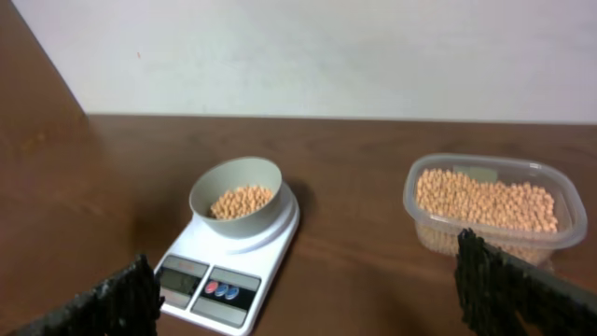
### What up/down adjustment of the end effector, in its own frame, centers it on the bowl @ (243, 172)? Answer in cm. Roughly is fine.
down: 11 cm

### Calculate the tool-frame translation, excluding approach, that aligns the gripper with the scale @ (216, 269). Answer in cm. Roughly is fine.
left: 10 cm, down: 19 cm

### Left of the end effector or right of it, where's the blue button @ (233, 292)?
left

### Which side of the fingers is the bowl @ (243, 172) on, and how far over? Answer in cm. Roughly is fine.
left: 8 cm

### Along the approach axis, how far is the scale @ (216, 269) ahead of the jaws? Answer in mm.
205 mm

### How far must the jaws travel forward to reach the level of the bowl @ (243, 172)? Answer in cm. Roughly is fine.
32 cm

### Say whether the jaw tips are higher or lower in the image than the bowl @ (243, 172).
lower

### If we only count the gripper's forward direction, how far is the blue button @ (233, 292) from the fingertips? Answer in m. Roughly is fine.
0.17 m

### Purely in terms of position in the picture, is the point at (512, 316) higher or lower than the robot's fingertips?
lower

